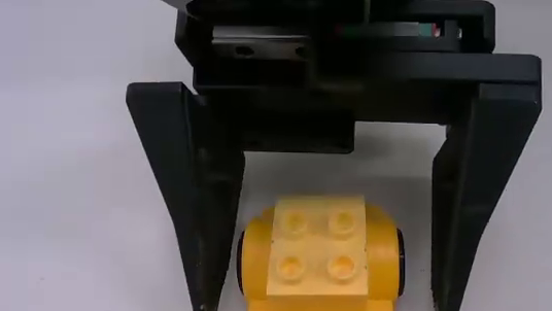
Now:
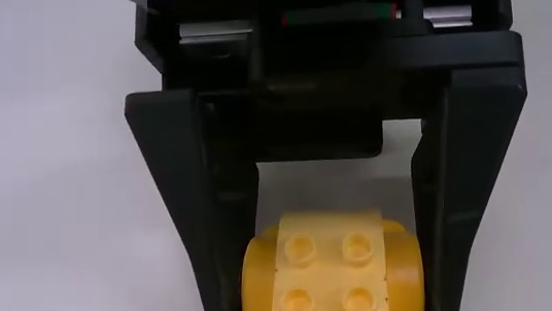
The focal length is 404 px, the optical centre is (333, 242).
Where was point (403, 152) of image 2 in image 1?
[406, 152]
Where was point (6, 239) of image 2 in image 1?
[44, 208]
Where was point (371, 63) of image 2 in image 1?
[384, 69]
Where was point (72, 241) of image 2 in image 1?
[104, 213]
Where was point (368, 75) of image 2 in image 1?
[381, 79]
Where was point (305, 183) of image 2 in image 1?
[316, 174]
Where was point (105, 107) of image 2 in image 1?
hidden
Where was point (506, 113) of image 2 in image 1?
moved
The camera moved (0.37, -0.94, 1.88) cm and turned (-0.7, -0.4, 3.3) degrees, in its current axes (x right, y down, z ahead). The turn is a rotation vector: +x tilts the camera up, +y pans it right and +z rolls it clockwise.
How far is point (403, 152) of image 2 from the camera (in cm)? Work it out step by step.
In image 1: (406, 152)
Lens distortion: small
Corrected for the turn = (406, 152) rotated by (0.7, 0.4, -3.3) degrees = (404, 143)
Parallax in y = 143 − 152 = -9 px, too small to triangulate
Depth ≈ 18.4 cm
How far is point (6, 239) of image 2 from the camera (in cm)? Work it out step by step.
In image 1: (44, 208)
Lens distortion: small
Corrected for the turn = (44, 208) rotated by (0.7, 0.4, -3.3) degrees = (46, 220)
Parallax in x = 46 − 6 = 40 px
Pixels from centre = 46 − 333 = -287 px
Depth = (focal length × move right − pixels from centre × move ahead) / parallax = (404 × 0.37 − (-287) × 1.88) / 40 = (149.48 − (-539.56)) / 40 = 689.04 / 40 = 17.2 cm
